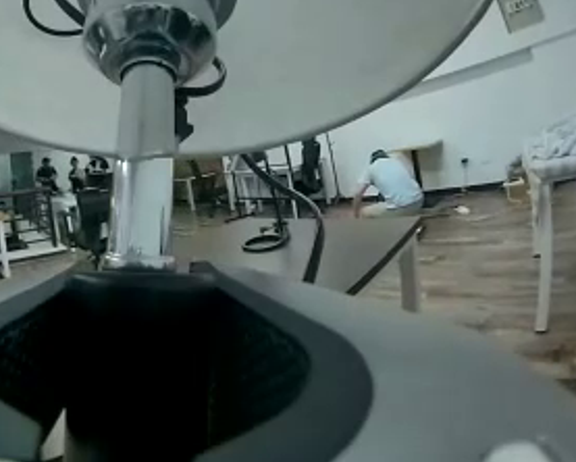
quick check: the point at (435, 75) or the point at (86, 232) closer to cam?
Looks like the point at (86, 232).
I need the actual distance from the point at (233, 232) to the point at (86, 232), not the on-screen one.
Just about 2.0m.
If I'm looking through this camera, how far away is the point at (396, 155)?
Looks like 4.3m.
